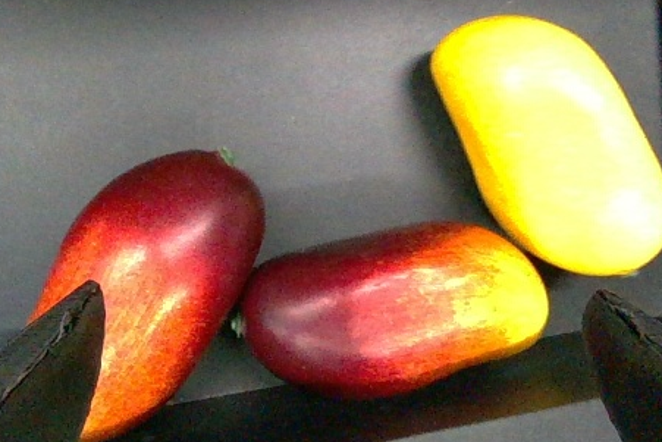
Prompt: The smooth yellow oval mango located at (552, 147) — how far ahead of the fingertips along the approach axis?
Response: That'd be 0.121 m.

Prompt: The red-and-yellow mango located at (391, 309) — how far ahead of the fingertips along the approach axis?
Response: That'd be 0.079 m.

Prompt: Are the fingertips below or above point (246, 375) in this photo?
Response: In the photo, the fingertips are above point (246, 375).

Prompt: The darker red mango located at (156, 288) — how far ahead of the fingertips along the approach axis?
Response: That'd be 0.070 m.

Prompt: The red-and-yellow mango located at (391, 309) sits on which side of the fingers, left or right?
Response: It's right for the red-and-yellow mango located at (391, 309).

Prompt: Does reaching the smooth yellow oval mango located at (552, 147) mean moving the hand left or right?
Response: That's right.

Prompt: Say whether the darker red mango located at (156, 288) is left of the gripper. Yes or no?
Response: Yes

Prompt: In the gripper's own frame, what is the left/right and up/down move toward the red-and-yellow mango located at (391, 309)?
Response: Go 0.025 m right and 0.074 m down.

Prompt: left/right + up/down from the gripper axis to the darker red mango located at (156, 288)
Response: You'd move 0.054 m left and 0.057 m down.

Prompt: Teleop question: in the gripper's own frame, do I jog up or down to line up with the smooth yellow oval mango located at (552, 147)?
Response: The gripper should go down.

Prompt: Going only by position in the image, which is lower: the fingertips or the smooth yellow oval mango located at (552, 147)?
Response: The fingertips are lower in the image.

